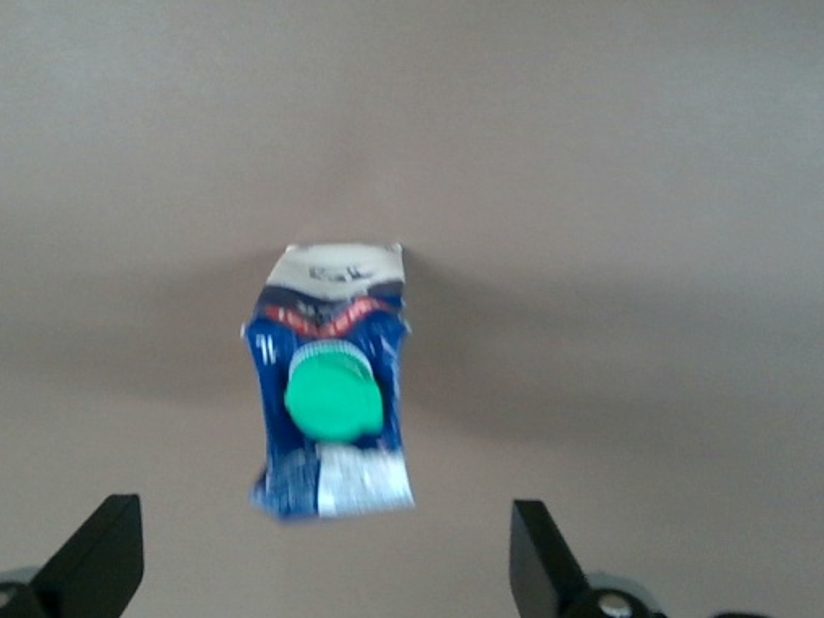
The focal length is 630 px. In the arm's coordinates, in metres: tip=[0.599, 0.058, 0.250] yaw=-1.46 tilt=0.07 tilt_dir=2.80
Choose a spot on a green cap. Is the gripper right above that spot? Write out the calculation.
Green cap: pixel (331, 398)
Spot straight below the gripper: (347, 423)
Gap right in the image ≈ -0.005 m
Gap up in the image ≈ 0.010 m
Image right, in the arm's axes = (cos(yaw), sin(yaw)) = (cos(-1.46), sin(-1.46)) = (0.111, -0.994)
Image up, in the arm's axes = (-sin(yaw), cos(yaw)) = (0.994, 0.111)
Move = gap right × image right + gap up × image up = -0.005 × (0.111, -0.994) + 0.010 × (0.994, 0.111) = (0.009, 0.006) m
Target = tip + move = (0.599, 0.058) + (0.009, 0.006) = (0.608, 0.064) m
Distance to move = √(0.009² + 0.006²) = 0.011 m
Lined up (within 0.02 m)? 0.011 < 0.02, so yes
